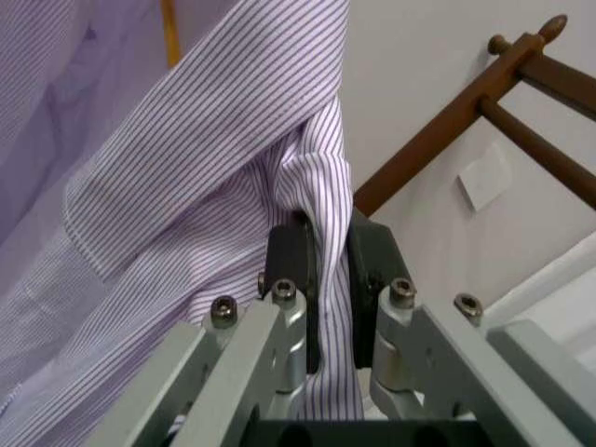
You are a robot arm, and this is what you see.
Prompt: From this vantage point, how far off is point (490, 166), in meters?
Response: Estimated at 0.569 meters.

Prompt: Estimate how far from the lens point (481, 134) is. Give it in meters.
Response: The camera is 0.556 meters from point (481, 134).

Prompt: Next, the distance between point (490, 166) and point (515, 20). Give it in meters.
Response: The distance is about 0.186 meters.

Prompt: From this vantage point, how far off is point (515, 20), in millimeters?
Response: Estimated at 497 millimeters.

